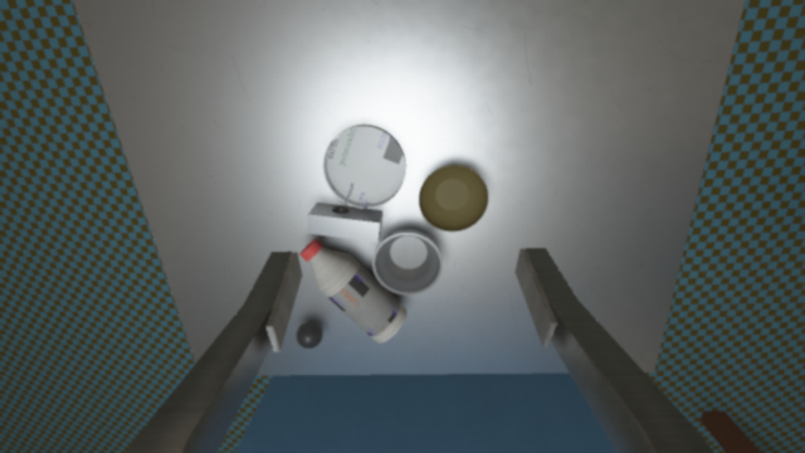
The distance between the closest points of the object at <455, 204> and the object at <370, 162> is 21 millimeters.
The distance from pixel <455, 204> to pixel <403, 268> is 119 millimeters.
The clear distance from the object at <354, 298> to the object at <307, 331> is 62 millimeters.
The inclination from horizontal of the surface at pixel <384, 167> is 0 deg.
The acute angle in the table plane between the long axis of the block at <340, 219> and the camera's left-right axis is 6 deg.
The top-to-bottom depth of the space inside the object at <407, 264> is 35 millimeters.
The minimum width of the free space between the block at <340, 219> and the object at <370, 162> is 6 millimeters.
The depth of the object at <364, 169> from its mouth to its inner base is 14 millimeters.
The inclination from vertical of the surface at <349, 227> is 90 deg.
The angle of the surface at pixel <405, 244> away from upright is 90 deg.
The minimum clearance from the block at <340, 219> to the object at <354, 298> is 14 millimeters.
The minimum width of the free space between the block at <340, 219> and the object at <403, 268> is 5 millimeters.
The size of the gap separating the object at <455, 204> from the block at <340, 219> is 50 millimeters.
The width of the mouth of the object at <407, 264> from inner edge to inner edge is 85 millimeters.
